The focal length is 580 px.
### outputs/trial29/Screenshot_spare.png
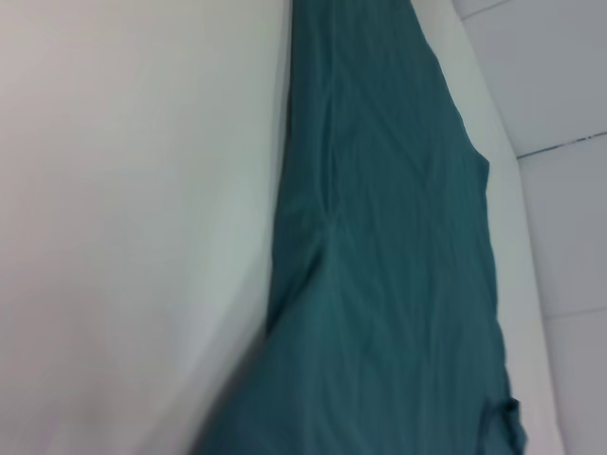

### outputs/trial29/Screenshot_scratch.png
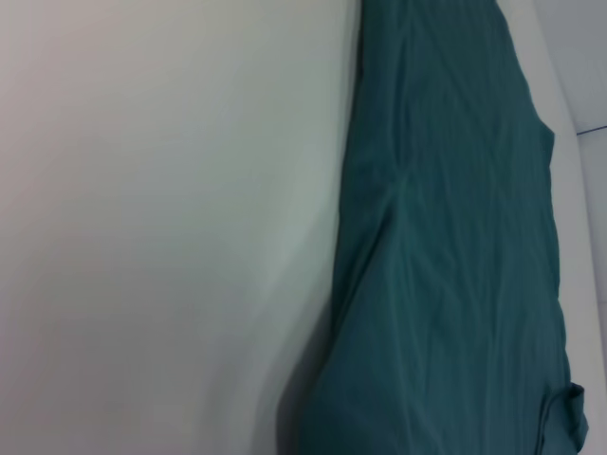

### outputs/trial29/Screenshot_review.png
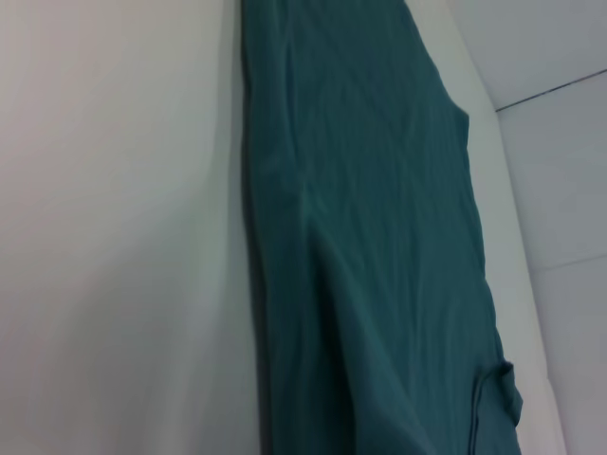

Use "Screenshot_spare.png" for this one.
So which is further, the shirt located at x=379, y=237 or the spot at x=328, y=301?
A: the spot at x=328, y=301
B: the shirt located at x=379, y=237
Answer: B
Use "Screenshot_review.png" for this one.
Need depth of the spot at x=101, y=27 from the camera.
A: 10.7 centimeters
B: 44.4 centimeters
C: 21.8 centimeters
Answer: C
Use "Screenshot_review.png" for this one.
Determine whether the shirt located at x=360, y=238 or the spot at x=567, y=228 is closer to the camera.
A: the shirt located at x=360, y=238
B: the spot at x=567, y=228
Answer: A
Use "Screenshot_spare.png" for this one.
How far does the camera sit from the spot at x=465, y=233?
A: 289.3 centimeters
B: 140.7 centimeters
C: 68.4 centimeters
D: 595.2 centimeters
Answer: C
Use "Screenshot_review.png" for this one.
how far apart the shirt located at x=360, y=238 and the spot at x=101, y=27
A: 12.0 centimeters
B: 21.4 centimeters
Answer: B
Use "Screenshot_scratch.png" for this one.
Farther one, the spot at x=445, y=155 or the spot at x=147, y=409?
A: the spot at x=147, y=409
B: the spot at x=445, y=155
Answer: B
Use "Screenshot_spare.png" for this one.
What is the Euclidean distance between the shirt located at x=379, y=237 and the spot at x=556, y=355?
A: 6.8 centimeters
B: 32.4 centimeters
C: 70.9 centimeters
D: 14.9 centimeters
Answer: C
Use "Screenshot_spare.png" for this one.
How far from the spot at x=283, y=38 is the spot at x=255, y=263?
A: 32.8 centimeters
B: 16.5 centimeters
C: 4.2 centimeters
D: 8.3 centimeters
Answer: B
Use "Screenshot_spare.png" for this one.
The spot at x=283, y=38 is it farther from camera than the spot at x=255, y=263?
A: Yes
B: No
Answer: A
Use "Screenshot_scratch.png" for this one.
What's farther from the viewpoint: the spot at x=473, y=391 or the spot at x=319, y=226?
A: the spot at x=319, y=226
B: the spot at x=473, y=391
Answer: B
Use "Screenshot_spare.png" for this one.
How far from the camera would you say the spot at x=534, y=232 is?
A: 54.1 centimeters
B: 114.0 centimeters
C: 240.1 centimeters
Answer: B
